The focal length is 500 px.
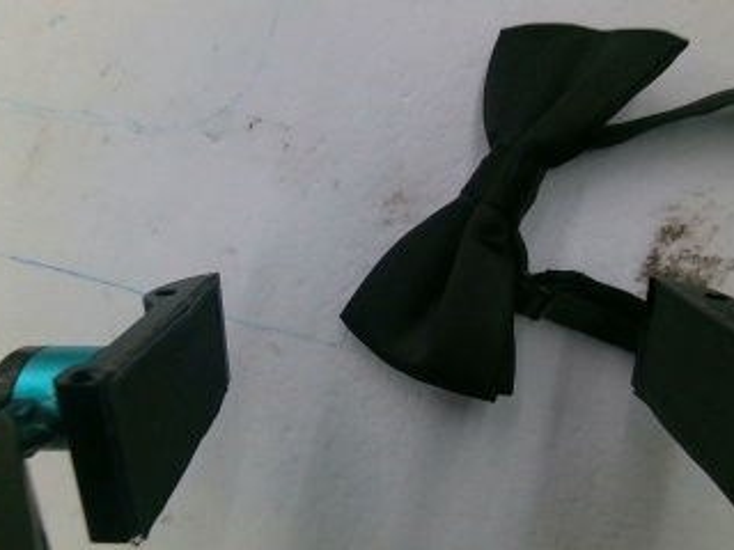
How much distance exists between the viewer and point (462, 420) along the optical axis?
0.13 m

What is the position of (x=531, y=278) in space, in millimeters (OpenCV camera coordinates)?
(40, 1, 121)

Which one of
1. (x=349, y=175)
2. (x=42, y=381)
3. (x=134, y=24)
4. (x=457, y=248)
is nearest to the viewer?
(x=42, y=381)

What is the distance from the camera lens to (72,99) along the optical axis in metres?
0.18

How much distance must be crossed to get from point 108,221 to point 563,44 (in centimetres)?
15.0

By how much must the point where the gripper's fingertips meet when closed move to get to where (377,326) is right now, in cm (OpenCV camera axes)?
(-1.0, 0.6, 1.8)

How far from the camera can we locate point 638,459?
118 millimetres

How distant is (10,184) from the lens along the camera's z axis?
185 mm

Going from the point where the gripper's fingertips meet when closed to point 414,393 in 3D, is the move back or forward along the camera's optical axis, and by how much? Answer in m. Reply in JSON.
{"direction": "forward", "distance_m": 0.022}

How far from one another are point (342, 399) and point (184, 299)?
6.4 centimetres

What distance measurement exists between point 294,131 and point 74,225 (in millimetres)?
85

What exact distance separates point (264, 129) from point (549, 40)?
3.43 inches

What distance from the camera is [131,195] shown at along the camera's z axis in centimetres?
17.0

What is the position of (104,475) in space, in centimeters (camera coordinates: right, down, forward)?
(-3.5, 2.7, 6.7)

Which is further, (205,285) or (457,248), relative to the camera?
(457,248)

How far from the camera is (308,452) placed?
0.14 meters

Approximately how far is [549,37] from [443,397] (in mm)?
98

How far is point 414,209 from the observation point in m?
0.14

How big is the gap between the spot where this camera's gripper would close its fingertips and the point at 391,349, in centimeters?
2.0

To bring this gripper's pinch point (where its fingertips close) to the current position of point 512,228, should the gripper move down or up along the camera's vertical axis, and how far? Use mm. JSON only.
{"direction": "up", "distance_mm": 19}

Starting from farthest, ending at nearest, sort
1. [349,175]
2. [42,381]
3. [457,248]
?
[349,175]
[457,248]
[42,381]

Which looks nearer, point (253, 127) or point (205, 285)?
point (205, 285)

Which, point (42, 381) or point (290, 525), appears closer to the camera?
point (42, 381)

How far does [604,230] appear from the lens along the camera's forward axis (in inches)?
5.02

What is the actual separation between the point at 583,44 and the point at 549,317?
6.8 cm

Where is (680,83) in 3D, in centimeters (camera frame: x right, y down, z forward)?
(8.2, -5.0, 12.8)

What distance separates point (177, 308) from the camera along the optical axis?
3.43 inches
